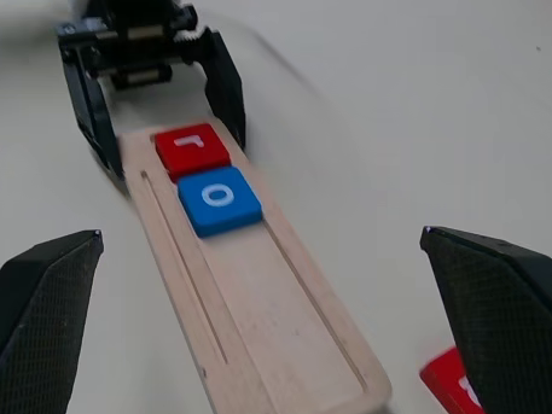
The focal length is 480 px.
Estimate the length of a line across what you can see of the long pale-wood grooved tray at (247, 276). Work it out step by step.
Real span ≈ 6.3 cm
Edges: (174, 307), (306, 252)
Span in pixels = sqrt((306 - 174)^2 + (307 - 252)^2) = 143 px
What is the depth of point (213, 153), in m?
0.240
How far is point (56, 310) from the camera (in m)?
0.076
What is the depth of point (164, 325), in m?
0.200
